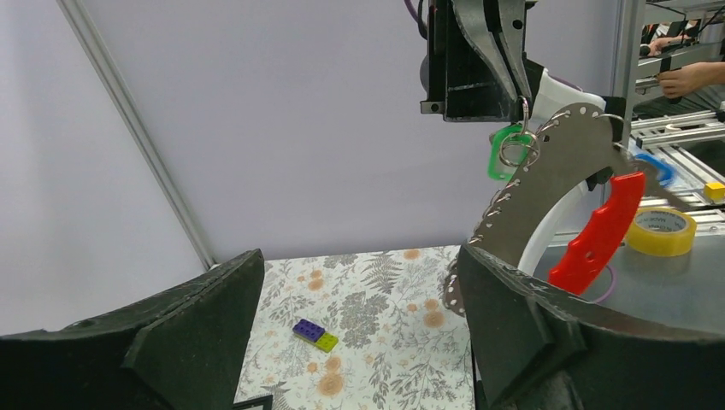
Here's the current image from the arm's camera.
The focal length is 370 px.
Operator: Report the point-to-point distance between the yellow tape roll at (663, 231) and the spot at (344, 367). No need to be exact. Use a full sentence.
Robot: The distance separating the yellow tape roll at (663, 231) and the spot at (344, 367) is roughly 663 mm.
Operator: What's the z-distance of the yellow tape roll at (663, 231) from the camera? No need to be exact. Use a full sentence.
Robot: From the viewpoint of this photo, the yellow tape roll at (663, 231) is 707 mm away.
Operator: depth of the spot at (564, 301)
No need to be exact. Use a full sentence.
Robot: From where the picture was taken, the spot at (564, 301) is about 89 mm away.
Operator: Estimate how far from the lens the spot at (452, 184) is. No need to be exact. Use a full sentence.
Robot: Looking through the camera, the spot at (452, 184) is about 821 mm away.
Operator: Is it the spot at (27, 240) or the spot at (105, 216) that's farther from the camera? Use a full sentence.
Robot: Depth comparison of the spot at (27, 240) and the spot at (105, 216): the farther is the spot at (105, 216).
Operator: distance from the spot at (589, 367) to the spot at (452, 184)? No need to be exact. Use a full sentence.
Robot: The distance from the spot at (589, 367) to the spot at (452, 184) is 781 mm.
Operator: the depth at the spot at (344, 367)? No need to be exact. Use a full sentence.
Robot: From where the picture was taken, the spot at (344, 367) is about 642 mm away.
Operator: Between the spot at (357, 316) and the spot at (589, 367), which is nearer the lens? Use a full sentence.
Robot: Comparing how far the spot at (589, 367) and the spot at (357, 316) are from the camera, the nearer is the spot at (589, 367).
